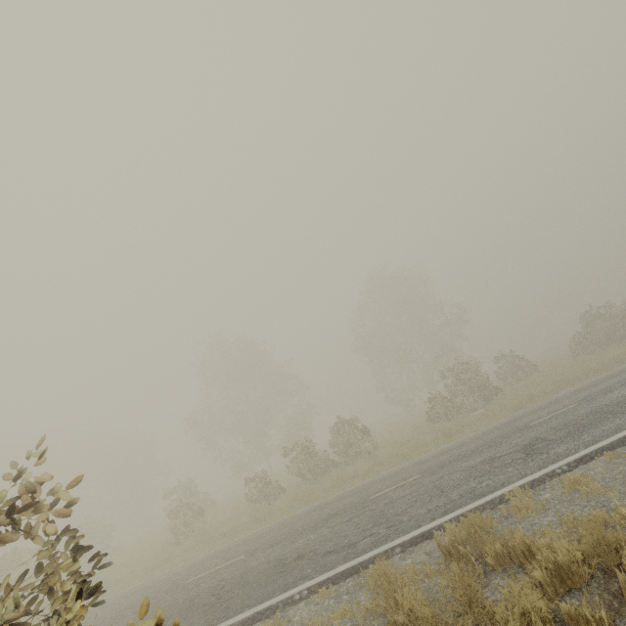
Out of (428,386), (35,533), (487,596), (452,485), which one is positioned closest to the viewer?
(35,533)

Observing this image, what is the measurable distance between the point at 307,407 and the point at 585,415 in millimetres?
33127

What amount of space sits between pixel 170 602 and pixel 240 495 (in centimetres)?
2330

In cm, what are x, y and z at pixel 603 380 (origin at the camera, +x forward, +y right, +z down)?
(1261, 1168, 274)

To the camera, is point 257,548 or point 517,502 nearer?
point 517,502

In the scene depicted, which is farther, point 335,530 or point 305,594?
point 335,530

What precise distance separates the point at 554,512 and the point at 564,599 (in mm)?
2193

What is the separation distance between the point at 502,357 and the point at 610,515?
2511 centimetres

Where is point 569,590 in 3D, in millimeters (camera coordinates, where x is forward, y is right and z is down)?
(3604, 2956, 3192)

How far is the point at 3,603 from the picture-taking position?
3139 mm

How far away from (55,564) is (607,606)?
19.4ft

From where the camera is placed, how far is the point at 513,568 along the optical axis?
435cm

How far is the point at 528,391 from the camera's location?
18.5m

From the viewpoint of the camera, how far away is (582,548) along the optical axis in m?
3.66

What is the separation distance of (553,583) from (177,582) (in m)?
10.3

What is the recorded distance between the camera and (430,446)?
1503 cm

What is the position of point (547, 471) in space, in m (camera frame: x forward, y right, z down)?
(6.60, 4.94, 3.35)

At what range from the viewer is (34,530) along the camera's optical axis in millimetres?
2934

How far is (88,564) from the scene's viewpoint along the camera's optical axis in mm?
21750

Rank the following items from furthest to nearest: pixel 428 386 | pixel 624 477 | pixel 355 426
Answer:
pixel 428 386
pixel 355 426
pixel 624 477

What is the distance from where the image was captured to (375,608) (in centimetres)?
458

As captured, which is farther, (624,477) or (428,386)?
(428,386)
